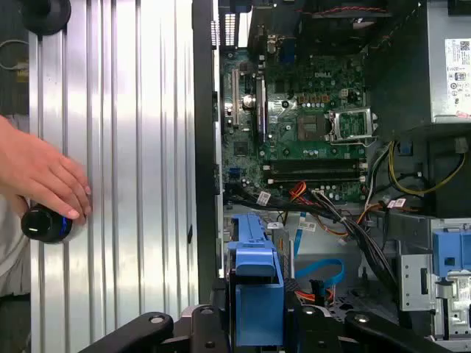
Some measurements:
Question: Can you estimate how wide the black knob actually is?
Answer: 0.047 m.

